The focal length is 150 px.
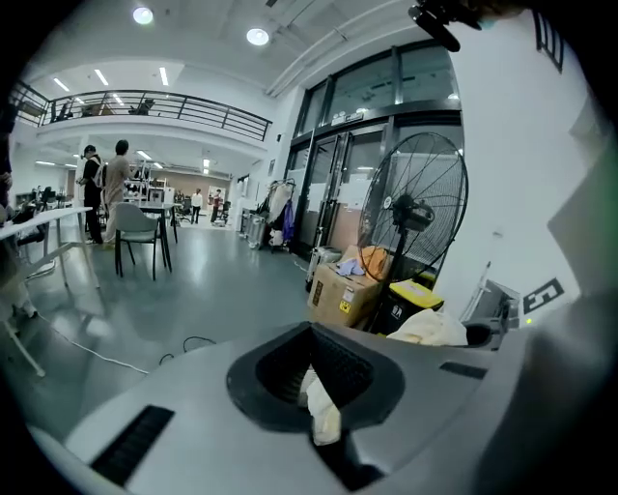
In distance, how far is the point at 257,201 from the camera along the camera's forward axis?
13.760 feet

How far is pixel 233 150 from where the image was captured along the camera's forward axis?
351.6cm

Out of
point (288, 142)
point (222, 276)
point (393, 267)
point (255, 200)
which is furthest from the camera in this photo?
point (255, 200)

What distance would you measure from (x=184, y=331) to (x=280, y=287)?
111.3 centimetres

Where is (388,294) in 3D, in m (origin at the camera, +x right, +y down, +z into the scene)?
(0.673, 0.361, 1.096)

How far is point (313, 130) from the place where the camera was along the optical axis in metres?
2.635

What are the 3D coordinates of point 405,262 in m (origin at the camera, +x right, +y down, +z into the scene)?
(1.207, 0.142, 1.610)

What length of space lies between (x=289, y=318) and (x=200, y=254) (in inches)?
73.62

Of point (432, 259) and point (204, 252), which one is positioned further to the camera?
point (204, 252)

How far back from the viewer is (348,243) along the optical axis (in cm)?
217.2

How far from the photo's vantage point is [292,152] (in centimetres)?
346.0

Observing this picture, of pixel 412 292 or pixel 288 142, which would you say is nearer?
pixel 412 292

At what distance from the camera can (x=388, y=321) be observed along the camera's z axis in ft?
3.519

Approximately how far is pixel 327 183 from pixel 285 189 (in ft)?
2.941

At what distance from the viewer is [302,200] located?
2973 mm

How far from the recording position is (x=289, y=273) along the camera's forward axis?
219.6 centimetres

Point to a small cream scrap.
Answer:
(323, 411)

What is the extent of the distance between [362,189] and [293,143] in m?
2.623
